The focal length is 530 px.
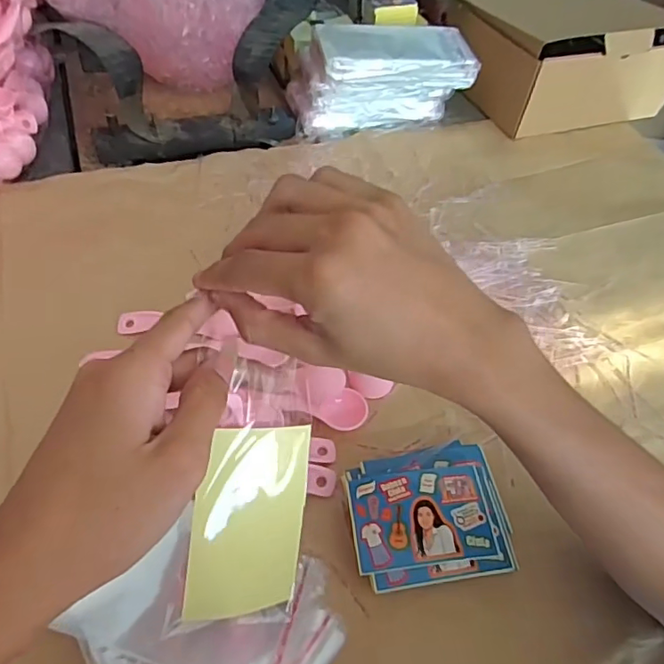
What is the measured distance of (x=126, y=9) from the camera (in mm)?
586

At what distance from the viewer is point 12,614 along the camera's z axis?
18.3cm

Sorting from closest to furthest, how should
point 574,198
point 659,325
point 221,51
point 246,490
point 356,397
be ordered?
point 246,490
point 356,397
point 659,325
point 574,198
point 221,51

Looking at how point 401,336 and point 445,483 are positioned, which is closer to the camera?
point 401,336

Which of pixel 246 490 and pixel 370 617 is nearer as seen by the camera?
pixel 246 490

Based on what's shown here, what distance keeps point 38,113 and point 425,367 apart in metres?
0.566

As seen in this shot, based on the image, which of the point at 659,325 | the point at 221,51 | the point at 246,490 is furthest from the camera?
the point at 221,51

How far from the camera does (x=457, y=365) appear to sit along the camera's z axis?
0.789 ft

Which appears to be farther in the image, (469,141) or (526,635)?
(469,141)

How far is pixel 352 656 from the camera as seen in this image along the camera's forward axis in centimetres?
32.4

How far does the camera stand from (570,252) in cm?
55.1

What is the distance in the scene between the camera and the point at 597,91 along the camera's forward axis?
691 millimetres

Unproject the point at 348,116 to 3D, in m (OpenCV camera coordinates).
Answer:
(0.021, -0.272, 0.669)

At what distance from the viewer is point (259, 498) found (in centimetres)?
26.3

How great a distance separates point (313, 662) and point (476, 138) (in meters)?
0.629

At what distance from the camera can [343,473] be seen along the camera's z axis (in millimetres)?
390

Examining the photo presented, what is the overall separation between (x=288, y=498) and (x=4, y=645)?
0.129m

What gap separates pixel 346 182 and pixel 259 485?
6.03 inches

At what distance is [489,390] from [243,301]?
12.2 centimetres

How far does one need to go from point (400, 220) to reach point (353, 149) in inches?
17.61

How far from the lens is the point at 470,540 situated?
0.344 meters

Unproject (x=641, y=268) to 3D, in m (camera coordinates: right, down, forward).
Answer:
(0.315, -0.065, 0.541)

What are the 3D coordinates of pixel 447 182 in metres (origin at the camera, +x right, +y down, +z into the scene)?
(0.136, -0.175, 0.625)
